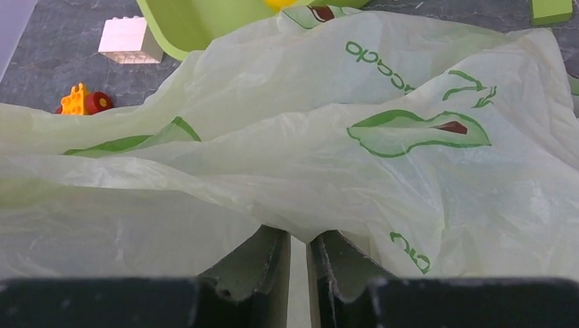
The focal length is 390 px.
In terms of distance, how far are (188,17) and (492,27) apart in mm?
283

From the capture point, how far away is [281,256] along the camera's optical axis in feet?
0.306

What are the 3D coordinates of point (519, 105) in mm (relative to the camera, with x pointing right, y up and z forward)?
(107, 27, 174)

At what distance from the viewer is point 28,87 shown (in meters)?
0.520

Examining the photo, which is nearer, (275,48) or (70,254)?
(70,254)

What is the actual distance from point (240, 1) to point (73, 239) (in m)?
0.317

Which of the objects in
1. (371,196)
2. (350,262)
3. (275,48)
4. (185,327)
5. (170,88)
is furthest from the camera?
(275,48)

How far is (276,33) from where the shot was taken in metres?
0.214

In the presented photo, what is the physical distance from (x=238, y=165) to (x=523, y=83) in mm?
142

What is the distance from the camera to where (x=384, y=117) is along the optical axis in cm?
16.0

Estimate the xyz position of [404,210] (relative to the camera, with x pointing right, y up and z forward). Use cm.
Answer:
(4.3, -1.7, 14.2)

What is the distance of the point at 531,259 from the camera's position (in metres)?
0.148

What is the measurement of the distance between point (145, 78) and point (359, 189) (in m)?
0.366

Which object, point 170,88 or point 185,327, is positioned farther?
point 170,88

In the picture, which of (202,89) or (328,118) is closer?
(328,118)

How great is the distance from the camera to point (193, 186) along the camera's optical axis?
0.128 meters

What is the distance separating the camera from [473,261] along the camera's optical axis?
14.8cm

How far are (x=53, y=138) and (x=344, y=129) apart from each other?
0.387 ft

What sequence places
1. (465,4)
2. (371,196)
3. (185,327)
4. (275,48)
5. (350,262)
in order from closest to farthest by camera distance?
(185,327), (350,262), (371,196), (275,48), (465,4)

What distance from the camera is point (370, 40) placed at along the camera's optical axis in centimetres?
21.7

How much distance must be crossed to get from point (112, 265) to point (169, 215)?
31 millimetres

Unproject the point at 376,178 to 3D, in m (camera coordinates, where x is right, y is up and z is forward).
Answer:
(0.033, -0.005, 0.142)

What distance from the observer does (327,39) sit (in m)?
0.212
